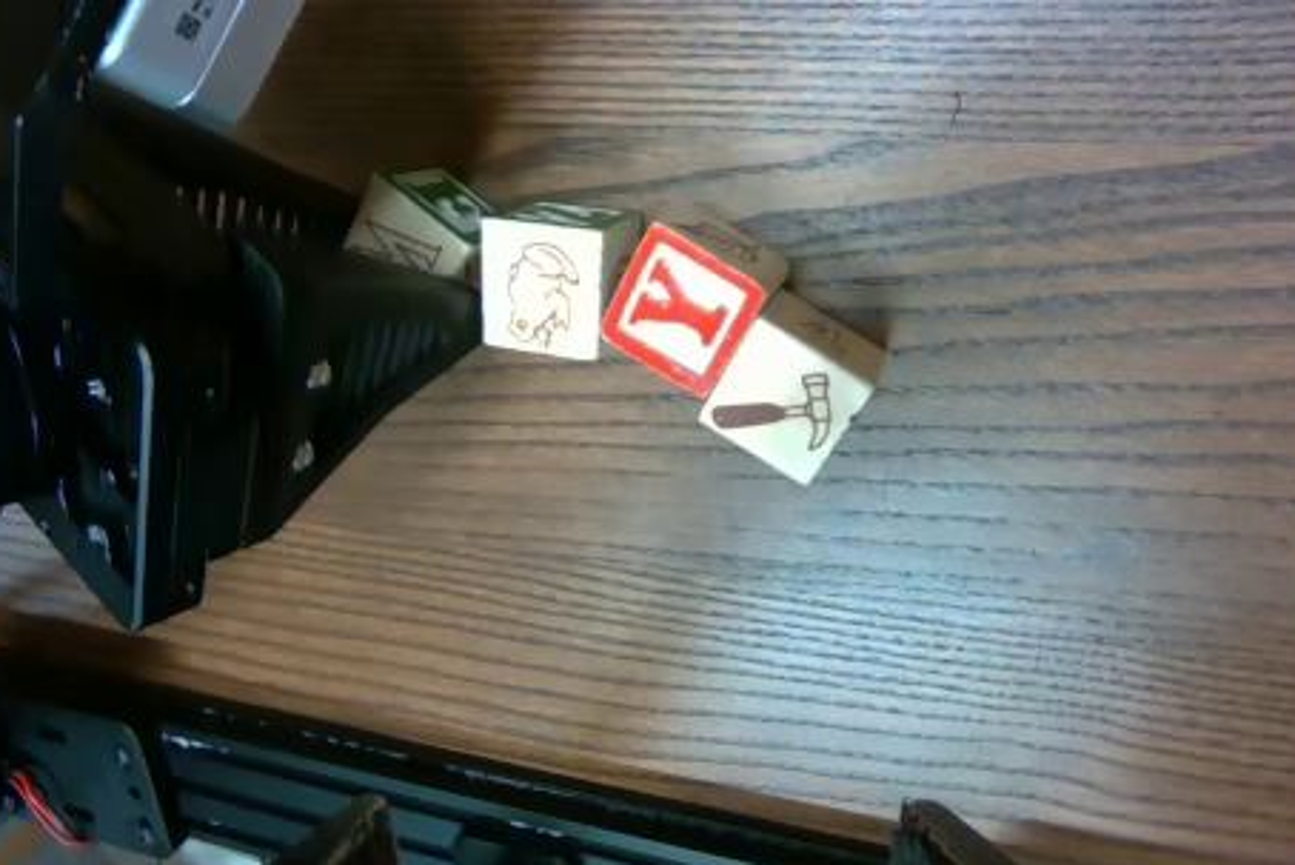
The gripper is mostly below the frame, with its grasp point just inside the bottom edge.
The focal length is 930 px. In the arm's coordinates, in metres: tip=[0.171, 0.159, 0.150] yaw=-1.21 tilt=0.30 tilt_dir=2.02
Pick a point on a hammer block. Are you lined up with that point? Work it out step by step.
Hammer block: pixel (802, 375)
Spot straight below the gripper: (813, 422)
Error right in the image: about -0.004 m
Error up in the image: about 0.010 m
Image right, in the arm's axes = (cos(yaw), sin(yaw)) = (cos(-1.21), sin(-1.21)) = (0.353, -0.936)
Image up, in the arm's axes = (-sin(yaw), cos(yaw)) = (0.936, 0.353)
Move = error right * image right + error up * image up = -0.004 * (0.353, -0.936) + 0.010 * (0.936, 0.353) = (0.008, 0.007) m
New position = tip + move = (0.171, 0.159) + (0.008, 0.007) = (0.179, 0.166) m
Length of the move = sqrt(0.008^2 + 0.007^2) = 0.011 m
Lined up (within 0.02 m)? 0.011 < 0.02, so yes
